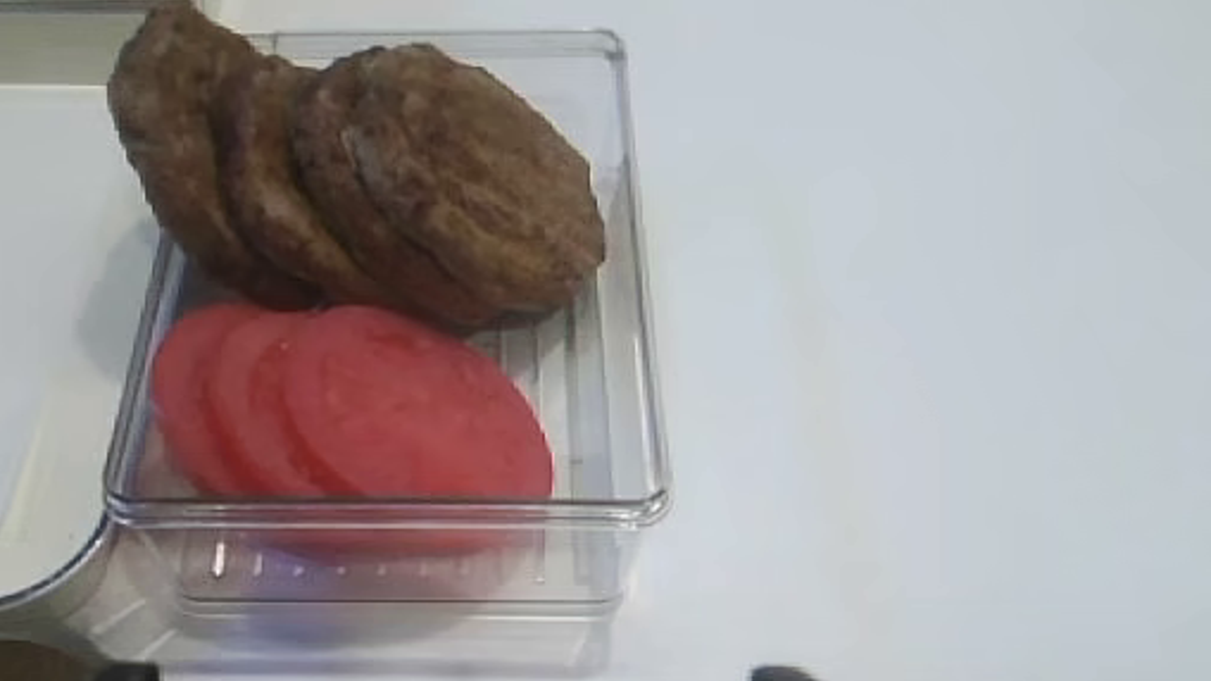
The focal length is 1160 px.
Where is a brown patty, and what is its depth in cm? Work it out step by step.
Position in the image: (462, 165)
Opposite edges: (364, 84), (591, 273)
Span in pixels = √((591 - 364)² + (273 - 84)²) = 295 px
Physical span ≈ 8.6 cm
Distance from the camera = focal length × physical span / span in pixels = 1160 × 8.6 / 295 = 33.8 cm
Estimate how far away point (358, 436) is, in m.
0.295
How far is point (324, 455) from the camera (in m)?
0.286
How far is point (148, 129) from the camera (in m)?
0.314
